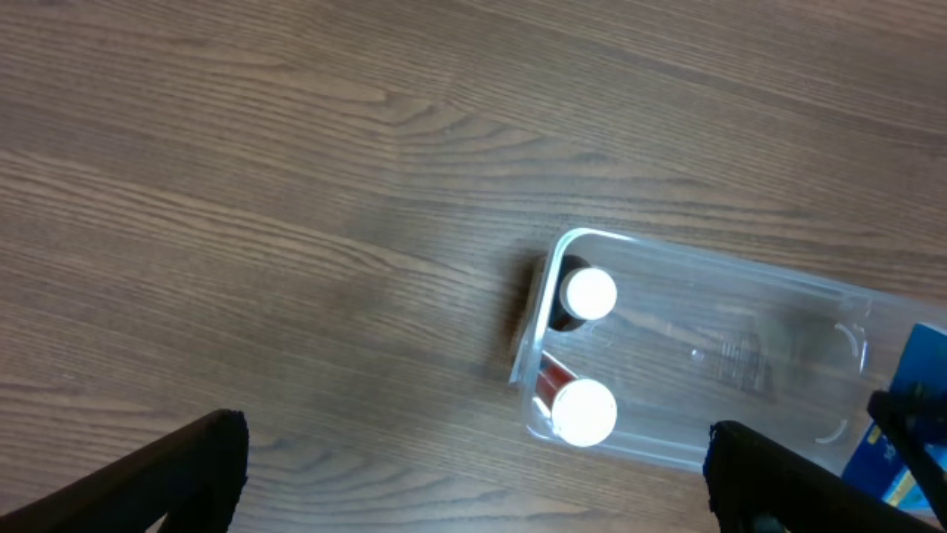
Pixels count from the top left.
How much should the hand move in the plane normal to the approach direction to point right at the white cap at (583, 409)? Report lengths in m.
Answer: Right: 0.056m; down: 0.101m.
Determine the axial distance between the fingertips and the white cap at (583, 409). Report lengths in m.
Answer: 0.118m.
